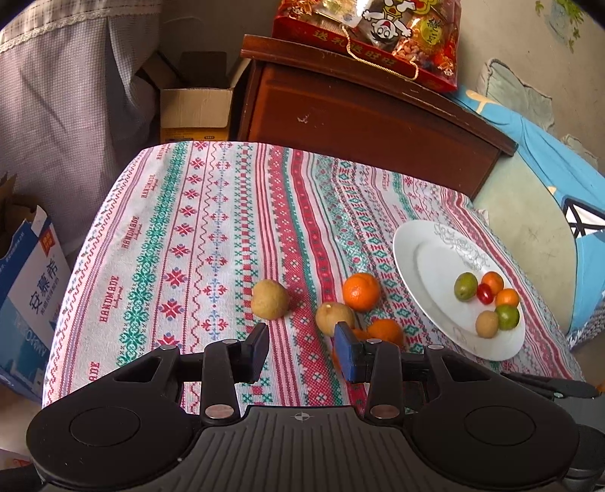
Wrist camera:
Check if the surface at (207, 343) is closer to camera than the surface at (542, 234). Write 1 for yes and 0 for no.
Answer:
1
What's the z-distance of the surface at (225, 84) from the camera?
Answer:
Roughly 59.4 centimetres.
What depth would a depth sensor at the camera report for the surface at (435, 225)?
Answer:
The surface at (435, 225) sits about 34.9 centimetres away.
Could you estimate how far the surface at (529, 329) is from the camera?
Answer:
Somewhere near 27.9 centimetres.
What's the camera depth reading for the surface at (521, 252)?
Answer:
The camera is 39.3 centimetres from the surface at (521, 252).
